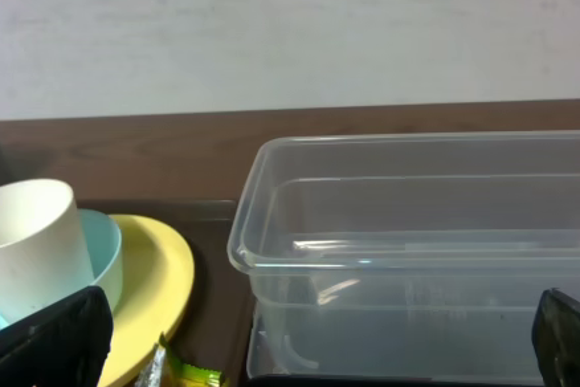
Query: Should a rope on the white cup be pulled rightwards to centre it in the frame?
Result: Yes
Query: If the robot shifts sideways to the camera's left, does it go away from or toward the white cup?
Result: Toward
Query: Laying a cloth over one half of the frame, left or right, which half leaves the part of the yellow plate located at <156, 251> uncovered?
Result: Right
